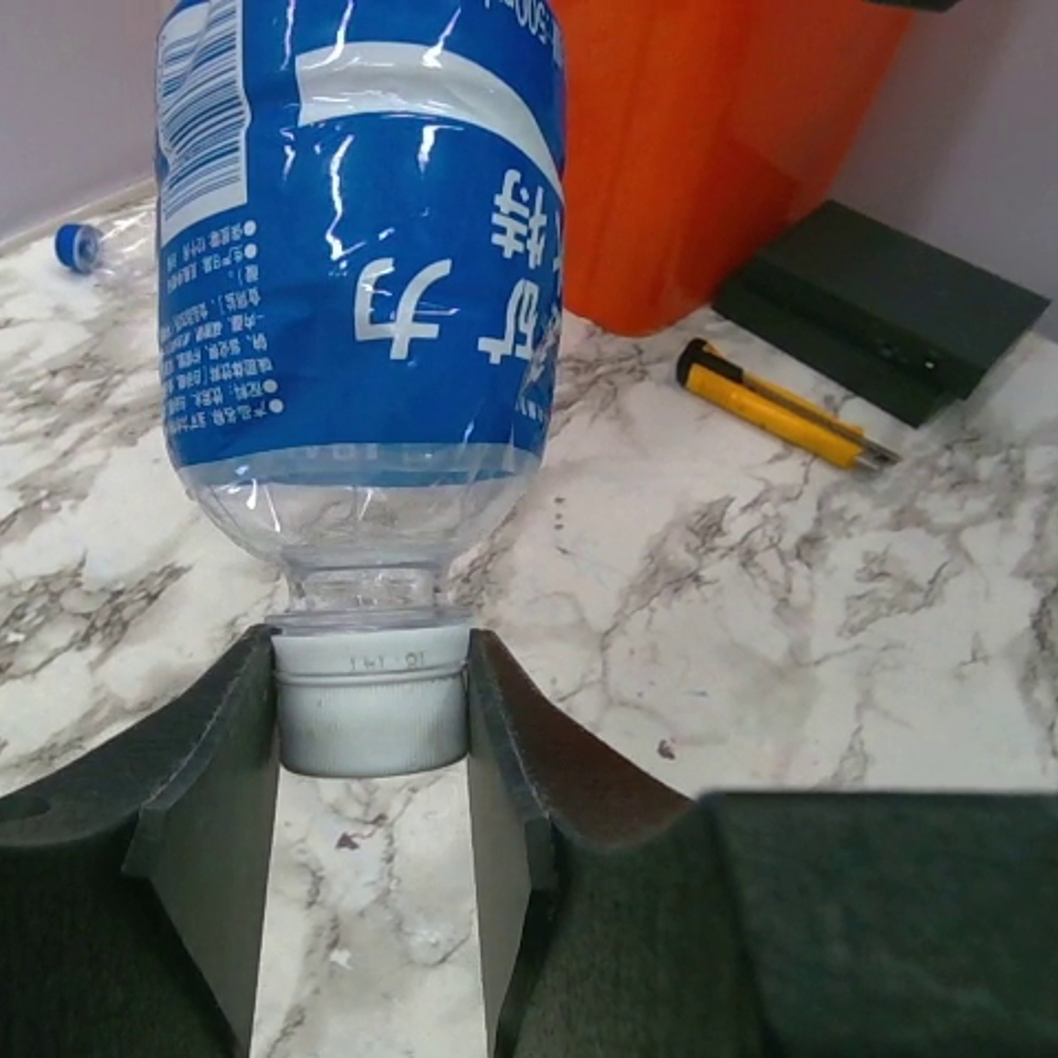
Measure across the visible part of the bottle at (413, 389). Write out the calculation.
Actual span ≈ 5.6 cm
Edge pixels: (164, 389), (552, 389)
Span in the image = 552 − 164 = 388 px
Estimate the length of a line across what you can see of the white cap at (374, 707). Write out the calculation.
Actual span ≈ 2.2 cm
Edge pixels: (371, 630), (377, 776)
Span in the image = √((377 − 371)² + (776 − 630)²) = 146 px
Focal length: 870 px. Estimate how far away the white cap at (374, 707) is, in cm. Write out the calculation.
Depth = focal length × actual span ÷ span in the image = 870 × 2.2 ÷ 146 = 13.1 cm
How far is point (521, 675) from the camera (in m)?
0.121
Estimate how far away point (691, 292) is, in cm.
58.2
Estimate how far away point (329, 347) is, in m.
0.110
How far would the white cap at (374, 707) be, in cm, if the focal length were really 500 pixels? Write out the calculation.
Depth = focal length × actual span ÷ span in the image = 500 × 2.2 ÷ 146 = 7.5 cm
